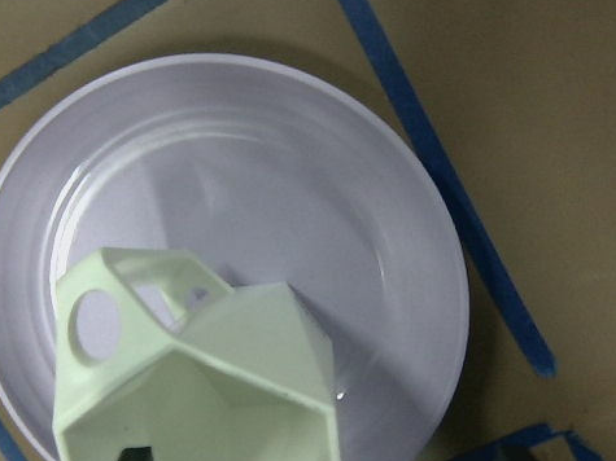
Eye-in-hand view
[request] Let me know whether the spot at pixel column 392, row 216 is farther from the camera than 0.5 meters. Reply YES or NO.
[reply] NO
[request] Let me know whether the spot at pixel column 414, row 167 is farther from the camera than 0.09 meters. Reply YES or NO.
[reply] YES
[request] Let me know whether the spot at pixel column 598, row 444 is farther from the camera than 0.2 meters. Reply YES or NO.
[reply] YES
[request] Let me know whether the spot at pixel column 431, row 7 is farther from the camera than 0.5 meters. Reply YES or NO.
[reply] NO
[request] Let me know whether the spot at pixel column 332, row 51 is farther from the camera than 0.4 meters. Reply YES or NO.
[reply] NO
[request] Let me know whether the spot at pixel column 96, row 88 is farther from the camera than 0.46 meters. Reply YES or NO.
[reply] NO
